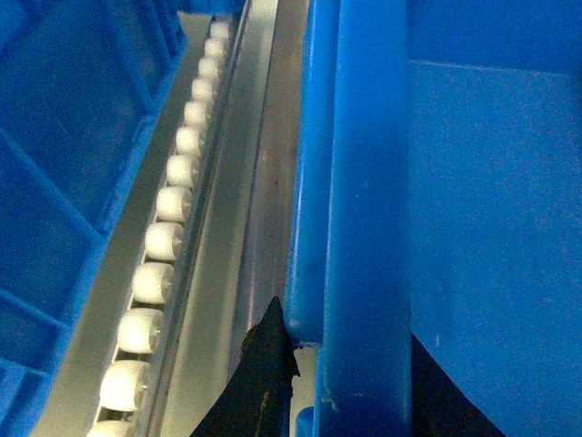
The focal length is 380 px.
Q: Find the distance between the roller track at (163, 238) and the camera. (in cm) Digits only.
A: 29.3
Q: Measure the surface at (370, 315) to the surface at (123, 165), straight line. (in cm) Digits only.
A: 30.0
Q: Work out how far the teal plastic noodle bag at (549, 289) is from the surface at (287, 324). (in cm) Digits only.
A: No teal plastic noodle bag in this image
Q: How much distance separates the camera from the blue box at (52, 182)? (in cm) Digits only.
A: 23.0
